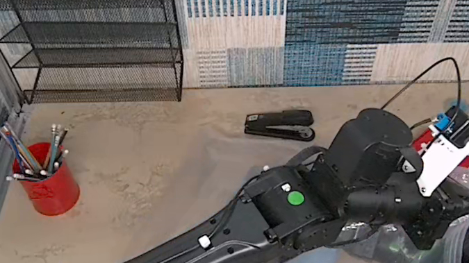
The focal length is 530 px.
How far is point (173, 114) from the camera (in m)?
1.193
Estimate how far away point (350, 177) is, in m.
0.499
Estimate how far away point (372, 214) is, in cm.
55.0
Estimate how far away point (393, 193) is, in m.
0.553
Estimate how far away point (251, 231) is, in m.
0.481
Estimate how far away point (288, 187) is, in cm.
50.8
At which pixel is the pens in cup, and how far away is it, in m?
(30, 172), 0.892 m
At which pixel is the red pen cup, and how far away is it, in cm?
(55, 193), 98.3 cm
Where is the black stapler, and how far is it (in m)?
(263, 124), 1.127 m
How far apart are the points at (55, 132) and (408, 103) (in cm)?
76.2
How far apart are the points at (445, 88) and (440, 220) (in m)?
0.794
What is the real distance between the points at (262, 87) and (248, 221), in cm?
79.7
